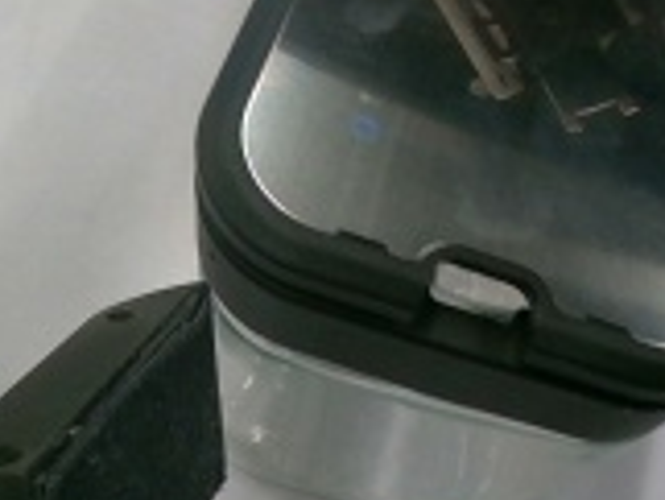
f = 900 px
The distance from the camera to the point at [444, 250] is 10.6 cm.
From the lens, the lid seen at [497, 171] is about 11.2 cm away.
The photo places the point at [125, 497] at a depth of 8.1 cm.
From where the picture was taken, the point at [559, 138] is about 11.6 cm away.
